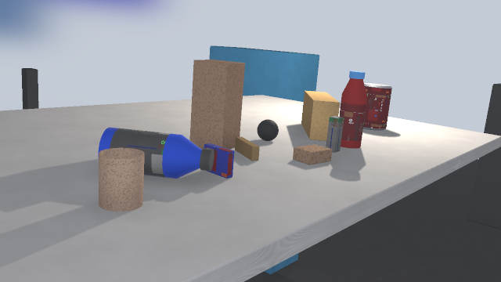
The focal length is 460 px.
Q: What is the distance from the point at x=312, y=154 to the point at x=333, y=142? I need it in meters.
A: 0.116
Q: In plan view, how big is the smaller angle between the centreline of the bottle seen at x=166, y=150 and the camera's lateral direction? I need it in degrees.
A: 7
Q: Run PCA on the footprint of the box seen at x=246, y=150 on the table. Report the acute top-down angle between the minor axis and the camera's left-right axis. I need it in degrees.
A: 25
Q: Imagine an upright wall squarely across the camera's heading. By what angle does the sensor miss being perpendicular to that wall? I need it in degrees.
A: 78
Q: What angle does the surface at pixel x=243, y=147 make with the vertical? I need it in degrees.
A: 1
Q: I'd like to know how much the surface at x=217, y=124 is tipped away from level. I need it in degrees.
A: 90
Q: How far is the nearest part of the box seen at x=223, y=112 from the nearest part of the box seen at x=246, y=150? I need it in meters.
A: 0.008
